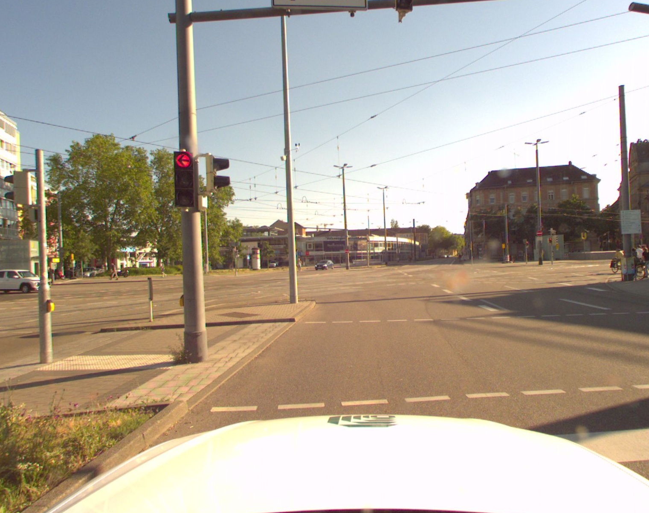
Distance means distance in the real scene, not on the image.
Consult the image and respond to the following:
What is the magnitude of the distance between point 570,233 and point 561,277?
5905 cm

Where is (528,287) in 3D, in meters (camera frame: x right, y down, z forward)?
(9.64, 1.45, 18.65)

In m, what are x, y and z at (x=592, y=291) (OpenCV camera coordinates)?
(11.38, 1.47, 16.63)

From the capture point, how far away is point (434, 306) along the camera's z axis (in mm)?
13272

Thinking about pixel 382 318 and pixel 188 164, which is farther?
pixel 382 318

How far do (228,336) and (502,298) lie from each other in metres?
10.6

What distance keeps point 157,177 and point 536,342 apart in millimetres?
74326

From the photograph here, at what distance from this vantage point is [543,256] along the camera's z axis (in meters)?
65.1

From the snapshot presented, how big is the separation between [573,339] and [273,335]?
5795 mm

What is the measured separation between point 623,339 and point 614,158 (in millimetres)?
19858

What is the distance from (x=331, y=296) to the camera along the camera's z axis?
670 inches

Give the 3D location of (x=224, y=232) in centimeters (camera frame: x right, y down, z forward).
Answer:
(-1712, -420, 7421)

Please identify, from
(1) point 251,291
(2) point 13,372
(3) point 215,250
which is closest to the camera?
(2) point 13,372

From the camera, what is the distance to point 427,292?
18.0 meters

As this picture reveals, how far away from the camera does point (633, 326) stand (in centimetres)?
855

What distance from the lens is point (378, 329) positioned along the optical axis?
9.07m

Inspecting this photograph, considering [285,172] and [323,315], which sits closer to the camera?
[323,315]

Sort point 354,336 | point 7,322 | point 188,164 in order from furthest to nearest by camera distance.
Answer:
point 7,322 > point 354,336 > point 188,164

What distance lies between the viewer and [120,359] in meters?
7.06

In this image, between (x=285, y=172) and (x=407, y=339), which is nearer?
(x=407, y=339)

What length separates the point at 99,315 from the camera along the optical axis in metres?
13.9

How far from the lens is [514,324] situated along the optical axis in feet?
30.3

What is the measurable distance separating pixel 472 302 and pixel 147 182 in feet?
176
